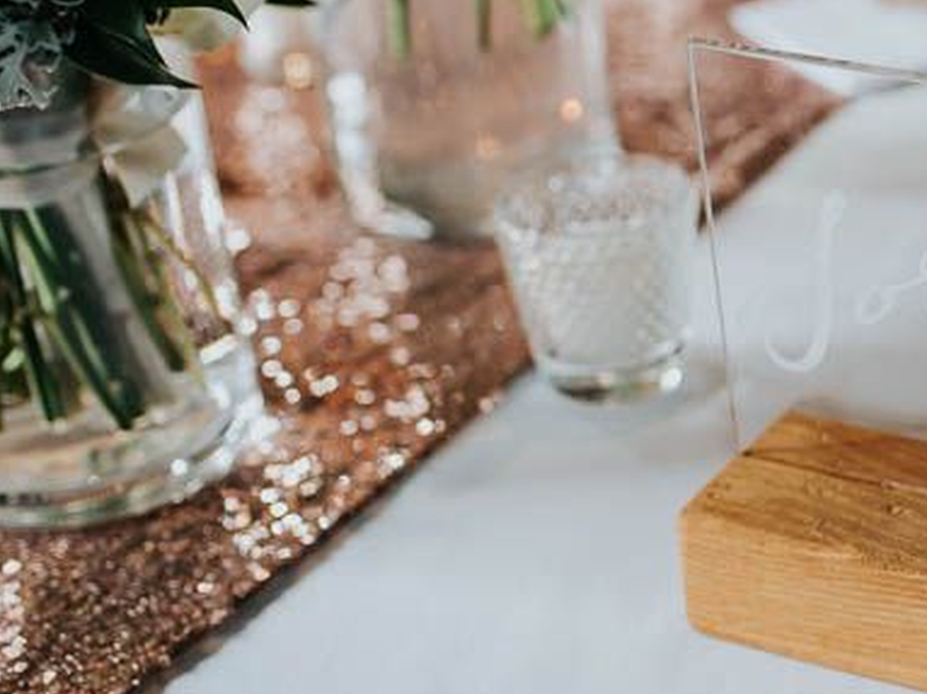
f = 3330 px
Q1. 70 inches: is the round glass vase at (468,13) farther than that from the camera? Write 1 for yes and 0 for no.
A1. 0

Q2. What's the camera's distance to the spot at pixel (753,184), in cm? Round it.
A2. Depth: 95 centimeters.

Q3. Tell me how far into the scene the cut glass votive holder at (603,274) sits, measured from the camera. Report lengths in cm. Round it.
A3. I'd say 82 centimeters.

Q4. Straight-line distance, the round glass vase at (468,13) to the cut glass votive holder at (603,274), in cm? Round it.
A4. 14 centimeters or so.

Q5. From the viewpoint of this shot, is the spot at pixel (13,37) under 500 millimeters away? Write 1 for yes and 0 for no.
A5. 0

